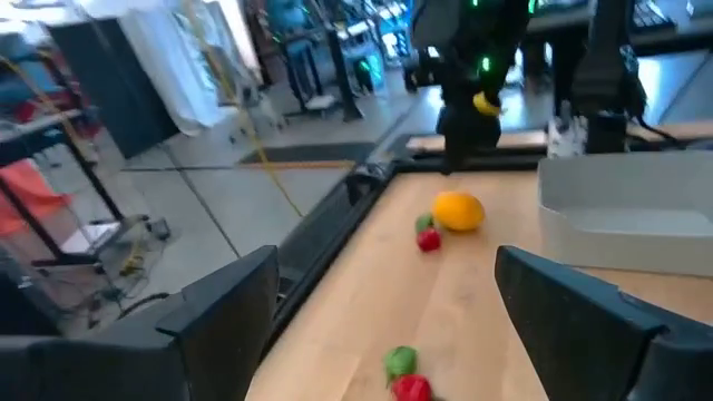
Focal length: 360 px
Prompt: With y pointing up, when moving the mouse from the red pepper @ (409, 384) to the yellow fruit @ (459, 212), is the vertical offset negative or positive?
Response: positive

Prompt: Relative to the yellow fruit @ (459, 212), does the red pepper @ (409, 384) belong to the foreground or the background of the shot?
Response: the foreground

